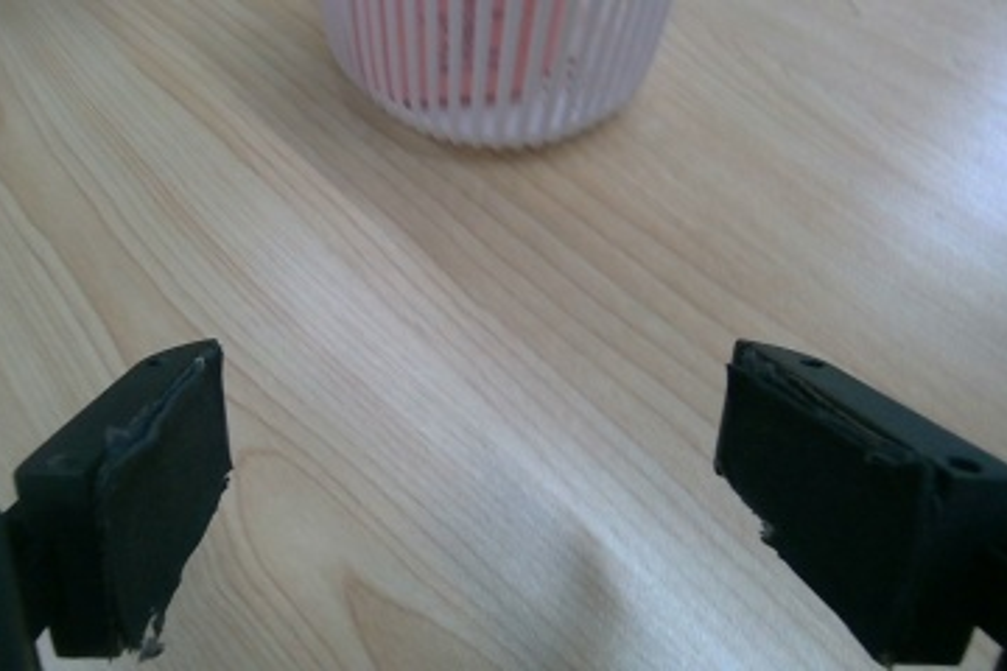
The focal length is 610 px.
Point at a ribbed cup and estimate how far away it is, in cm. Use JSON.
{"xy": [499, 65], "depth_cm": 17.1}
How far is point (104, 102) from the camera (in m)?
0.229
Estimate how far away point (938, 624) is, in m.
0.064
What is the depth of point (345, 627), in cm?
13.5
